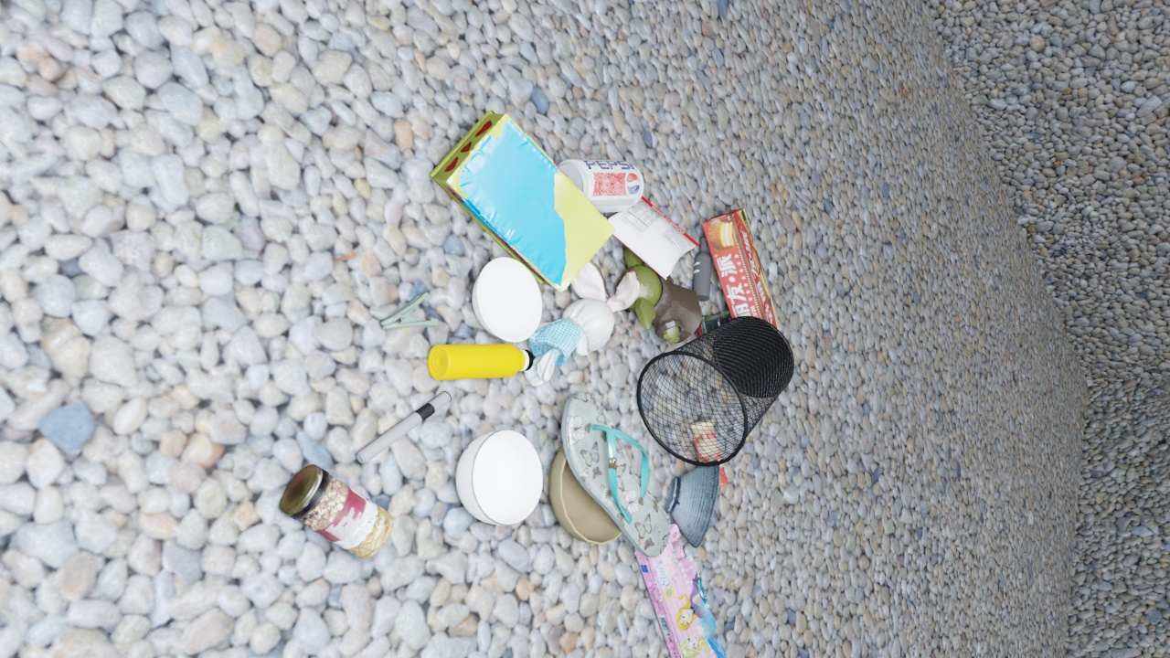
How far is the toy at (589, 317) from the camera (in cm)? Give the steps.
Edge pixels: (629, 272), (542, 384)
True size ≈ 19.6 cm
Size in the image = √((629 - 542)² + (384 - 272)²) = 142 px
Focal length ≈ 840 px
Depth = focal length · true size / size in the image = 840 · 19.6 / 142 = 115.9 cm
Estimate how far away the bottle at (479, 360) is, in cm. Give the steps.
Edge pixels: (427, 362), (531, 361)
True size ≈ 13.0 cm
Size in the image = √((531 - 427)² + (362 - 361)²) = 104 px
Depth = focal length · true size / size in the image = 840 · 13.0 / 104 = 105.0 cm
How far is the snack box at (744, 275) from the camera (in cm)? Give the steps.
Edge pixels: (736, 209), (774, 326)
True size ≈ 21.7 cm
Size in the image = √((774 - 736)² + (326 - 209)²) = 123 px
Depth = focal length · true size / size in the image = 840 · 21.7 / 123 = 148.2 cm
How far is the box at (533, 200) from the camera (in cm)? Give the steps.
Edge pixels: (462, 138), (588, 262)
True size ≈ 22.9 cm
Size in the image = √((588 - 462)² + (262 - 138)²) = 177 px
Depth = focal length · true size / size in the image = 840 · 22.9 / 177 = 108.7 cm
